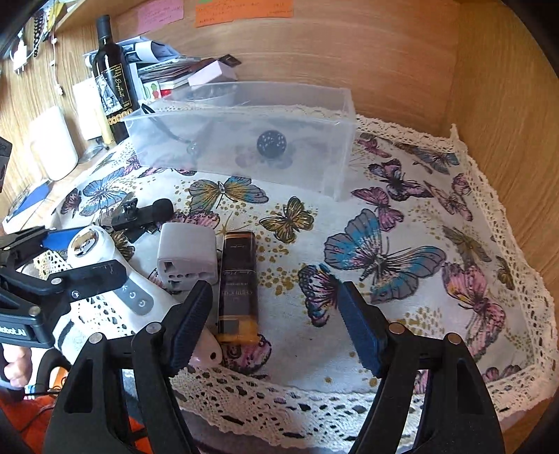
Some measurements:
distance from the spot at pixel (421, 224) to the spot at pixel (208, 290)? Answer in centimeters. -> 18.1 centimeters
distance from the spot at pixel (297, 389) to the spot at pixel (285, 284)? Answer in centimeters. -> 6.7 centimeters
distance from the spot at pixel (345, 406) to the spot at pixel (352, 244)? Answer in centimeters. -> 11.3 centimeters
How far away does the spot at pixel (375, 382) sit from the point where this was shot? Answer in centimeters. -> 8.5 centimeters
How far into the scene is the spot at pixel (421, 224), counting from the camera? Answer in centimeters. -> 16.3 centimeters
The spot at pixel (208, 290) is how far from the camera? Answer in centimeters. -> 10.4 centimeters
